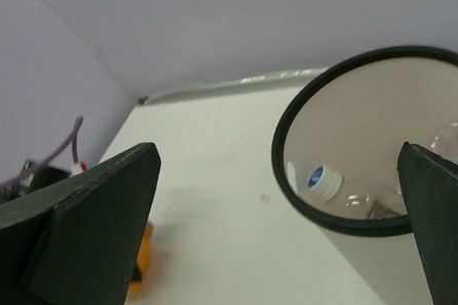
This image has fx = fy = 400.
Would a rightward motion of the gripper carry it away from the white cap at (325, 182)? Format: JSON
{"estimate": false}
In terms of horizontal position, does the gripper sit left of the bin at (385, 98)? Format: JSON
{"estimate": true}
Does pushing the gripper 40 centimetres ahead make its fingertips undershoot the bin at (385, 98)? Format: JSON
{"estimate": false}
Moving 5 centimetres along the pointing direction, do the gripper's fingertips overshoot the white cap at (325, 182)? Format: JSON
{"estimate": false}
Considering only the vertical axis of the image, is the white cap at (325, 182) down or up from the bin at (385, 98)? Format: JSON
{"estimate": "down"}
